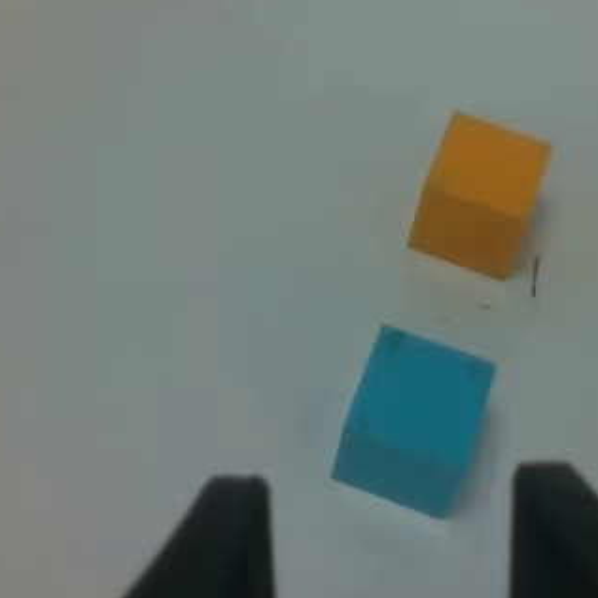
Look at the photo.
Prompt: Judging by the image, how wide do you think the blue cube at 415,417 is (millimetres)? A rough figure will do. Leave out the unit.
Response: 42

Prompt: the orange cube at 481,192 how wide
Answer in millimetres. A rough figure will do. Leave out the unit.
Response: 40

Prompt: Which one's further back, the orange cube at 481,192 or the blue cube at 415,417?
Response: orange cube

